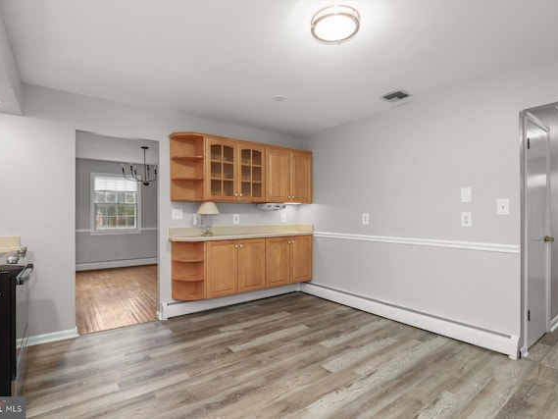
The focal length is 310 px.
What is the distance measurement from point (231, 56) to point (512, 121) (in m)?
2.46

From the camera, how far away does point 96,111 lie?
10.6ft

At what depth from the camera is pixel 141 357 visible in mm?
2622

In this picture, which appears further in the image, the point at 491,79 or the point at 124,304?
the point at 124,304

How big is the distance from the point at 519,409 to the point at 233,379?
1872 millimetres

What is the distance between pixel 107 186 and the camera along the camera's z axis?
693cm

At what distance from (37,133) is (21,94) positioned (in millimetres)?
360

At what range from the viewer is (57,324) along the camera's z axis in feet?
9.82

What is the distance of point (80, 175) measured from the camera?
6.57 meters

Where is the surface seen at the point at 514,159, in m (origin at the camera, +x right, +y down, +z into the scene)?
(2.03, -0.43, 2.72)

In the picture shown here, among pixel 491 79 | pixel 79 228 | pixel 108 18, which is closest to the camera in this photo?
pixel 108 18

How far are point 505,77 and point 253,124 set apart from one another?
9.13ft

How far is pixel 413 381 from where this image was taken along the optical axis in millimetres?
2292

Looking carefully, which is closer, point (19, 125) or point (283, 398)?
point (283, 398)

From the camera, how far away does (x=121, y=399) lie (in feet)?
6.66

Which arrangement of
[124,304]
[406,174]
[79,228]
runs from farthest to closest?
[79,228] > [124,304] > [406,174]

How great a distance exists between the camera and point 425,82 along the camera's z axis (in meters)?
2.98

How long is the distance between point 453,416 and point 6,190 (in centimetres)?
394

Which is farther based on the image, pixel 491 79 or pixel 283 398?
pixel 491 79

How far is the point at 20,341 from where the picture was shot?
1.96 meters

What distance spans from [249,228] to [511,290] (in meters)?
3.04

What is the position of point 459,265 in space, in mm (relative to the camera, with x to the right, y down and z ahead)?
(1757, 546, 3068)

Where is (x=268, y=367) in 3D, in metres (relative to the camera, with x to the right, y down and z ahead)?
(-0.09, 1.26, 2.47)
